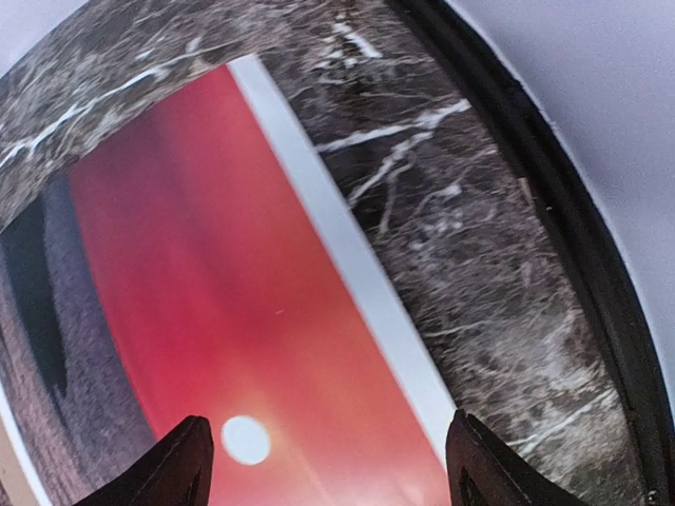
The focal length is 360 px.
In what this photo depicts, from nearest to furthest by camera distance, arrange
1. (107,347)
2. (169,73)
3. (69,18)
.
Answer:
(107,347) < (169,73) < (69,18)

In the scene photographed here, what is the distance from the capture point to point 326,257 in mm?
169

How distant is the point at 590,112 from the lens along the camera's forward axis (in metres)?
0.167

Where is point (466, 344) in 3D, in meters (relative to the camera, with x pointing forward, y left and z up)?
(0.157, -0.065, -0.042)

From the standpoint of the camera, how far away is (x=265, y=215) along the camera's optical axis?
0.176 meters

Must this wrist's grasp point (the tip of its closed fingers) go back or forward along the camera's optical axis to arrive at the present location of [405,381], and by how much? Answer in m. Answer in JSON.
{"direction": "forward", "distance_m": 0.063}

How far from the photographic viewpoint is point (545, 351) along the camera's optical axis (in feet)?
0.496

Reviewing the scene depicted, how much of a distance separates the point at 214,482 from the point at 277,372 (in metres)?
0.073

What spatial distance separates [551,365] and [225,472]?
6.82 inches

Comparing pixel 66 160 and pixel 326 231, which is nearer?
pixel 326 231

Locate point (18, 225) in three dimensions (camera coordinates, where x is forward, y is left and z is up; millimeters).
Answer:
(203, 233, 22)

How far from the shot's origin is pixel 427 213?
0.169 metres

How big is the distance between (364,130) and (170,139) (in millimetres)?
112

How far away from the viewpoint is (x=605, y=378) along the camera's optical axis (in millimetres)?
143

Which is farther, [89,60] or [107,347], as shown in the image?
[89,60]

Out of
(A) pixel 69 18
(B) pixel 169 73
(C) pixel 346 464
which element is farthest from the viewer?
(A) pixel 69 18

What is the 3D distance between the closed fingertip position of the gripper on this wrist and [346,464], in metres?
0.076

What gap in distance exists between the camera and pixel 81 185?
7.78 inches

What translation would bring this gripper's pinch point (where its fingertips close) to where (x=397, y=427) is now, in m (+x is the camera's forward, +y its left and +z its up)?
(0.059, -0.032, -0.028)

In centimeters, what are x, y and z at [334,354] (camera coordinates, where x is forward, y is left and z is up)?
(16.2, -0.3, -4.6)

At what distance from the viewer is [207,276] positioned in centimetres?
17.5

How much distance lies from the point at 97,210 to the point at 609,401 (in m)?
0.315

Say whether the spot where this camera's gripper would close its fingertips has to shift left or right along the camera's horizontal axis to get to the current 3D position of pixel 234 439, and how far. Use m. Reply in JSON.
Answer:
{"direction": "left", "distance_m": 0.047}

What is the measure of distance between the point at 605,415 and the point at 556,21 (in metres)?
0.224

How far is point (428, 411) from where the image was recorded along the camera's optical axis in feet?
0.503

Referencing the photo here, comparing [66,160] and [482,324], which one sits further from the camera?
[66,160]
